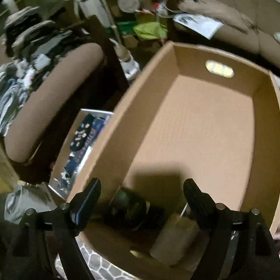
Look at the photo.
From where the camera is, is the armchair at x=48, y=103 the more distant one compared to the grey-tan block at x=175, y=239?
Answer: yes
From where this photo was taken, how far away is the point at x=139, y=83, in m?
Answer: ~0.190 m
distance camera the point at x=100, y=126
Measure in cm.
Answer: ~56.3 cm
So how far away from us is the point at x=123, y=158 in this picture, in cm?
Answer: ~20.4 cm
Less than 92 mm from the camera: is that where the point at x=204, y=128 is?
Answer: no
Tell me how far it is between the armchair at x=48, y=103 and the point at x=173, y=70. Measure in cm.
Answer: ~51.4 cm
